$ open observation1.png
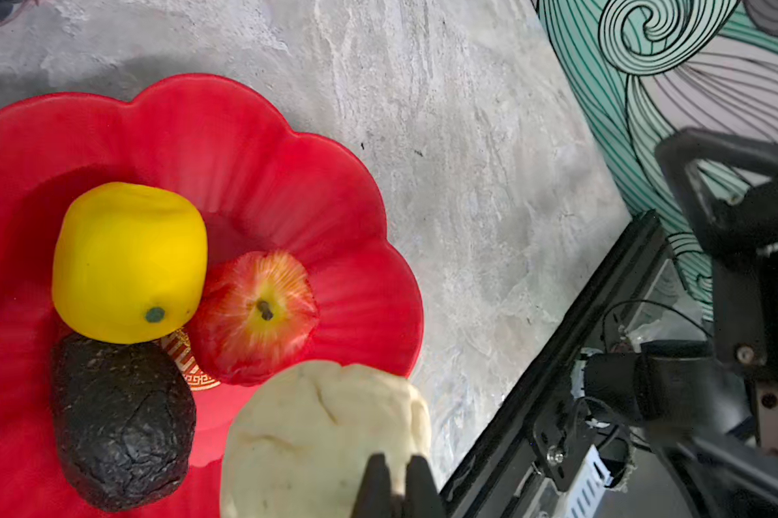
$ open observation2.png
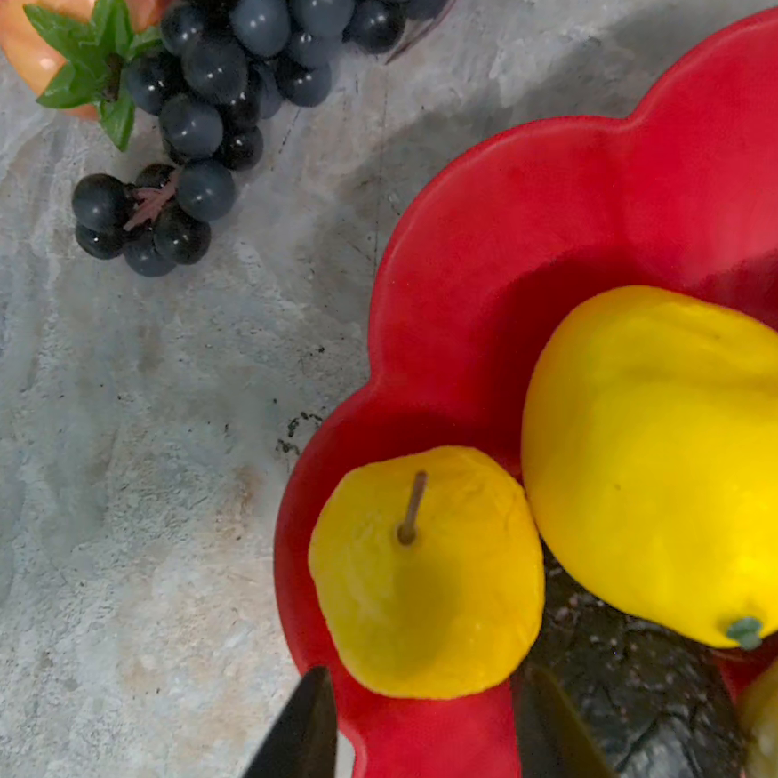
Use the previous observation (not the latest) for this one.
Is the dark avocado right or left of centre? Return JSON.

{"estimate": "left"}

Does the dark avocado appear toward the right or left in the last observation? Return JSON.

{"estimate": "right"}

